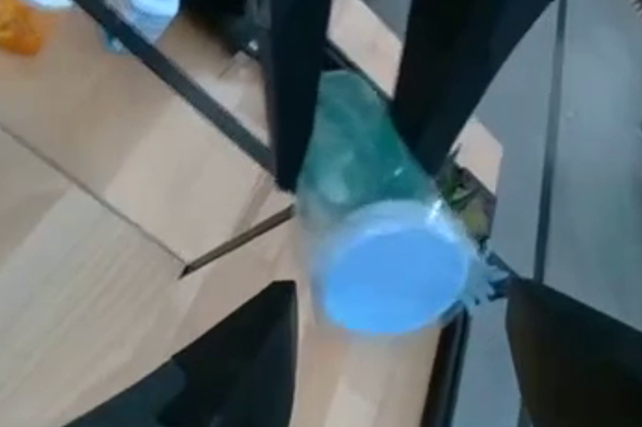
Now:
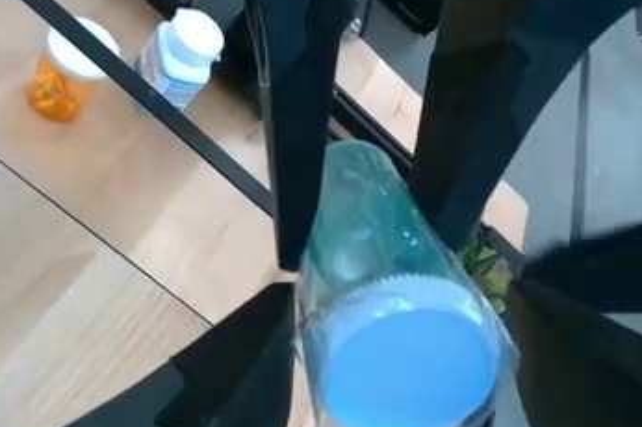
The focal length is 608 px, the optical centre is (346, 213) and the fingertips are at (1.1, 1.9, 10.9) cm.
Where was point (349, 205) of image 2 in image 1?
[341, 135]
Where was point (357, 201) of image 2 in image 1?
[348, 132]
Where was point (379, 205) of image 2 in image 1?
[367, 136]
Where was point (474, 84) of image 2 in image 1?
[454, 24]
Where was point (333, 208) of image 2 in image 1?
[326, 138]
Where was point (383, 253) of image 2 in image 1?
[372, 180]
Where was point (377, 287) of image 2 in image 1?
[367, 211]
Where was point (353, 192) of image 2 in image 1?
[344, 123]
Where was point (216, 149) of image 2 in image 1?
[190, 85]
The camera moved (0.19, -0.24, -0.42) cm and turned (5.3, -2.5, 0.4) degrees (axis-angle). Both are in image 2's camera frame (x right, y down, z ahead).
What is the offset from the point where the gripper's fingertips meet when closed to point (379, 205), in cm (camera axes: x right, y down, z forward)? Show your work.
Match in image 1: (367, 136)
Lens distortion: small, but the point shifts too little to triangulate reliably
Depth by eye ≈ 11.4 cm
Right of the camera = (x − centre x) × depth ÷ focal length = (379 − 346) × 11.4 ÷ 608 = 0.6 cm
Down from the camera = (y − centre y) × depth ÷ focal length = (205 − 213) × 11.4 ÷ 608 = -0.1 cm
From the fingertips = (right, down, depth) − fingertips = (0.6, -0.1, 11.4) − (1.1, 1.9, 10.9) = (-0.5, -2.0, 0.5) cm
Is that point where the fingertips would close? maybe
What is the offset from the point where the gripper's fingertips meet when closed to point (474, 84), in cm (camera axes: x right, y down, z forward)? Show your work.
Match in image 1: (454, 24)
Lens distortion: small
Without the rotation = (454, 24) rotated by (-5.3, 2.5, -0.4) degrees = (478, 82)
Parallax in x = 478 − 474 = 4 px, too small to triangulate
Depth by eye ≈ 11.7 cm
Right of the camera = (x − centre x) × depth ÷ focal length = (474 − 346) × 11.7 ÷ 608 = 2.5 cm
Down from the camera = (y − centre y) × depth ÷ focal length = (84 − 213) × 11.7 ÷ 608 = -2.5 cm
From the fingertips = (right, down, depth) − fingertips = (2.5, -2.5, 11.7) − (1.1, 1.9, 10.9) = (1.4, -4.4, 0.8) cm
Is that point where the fingertips would close? no
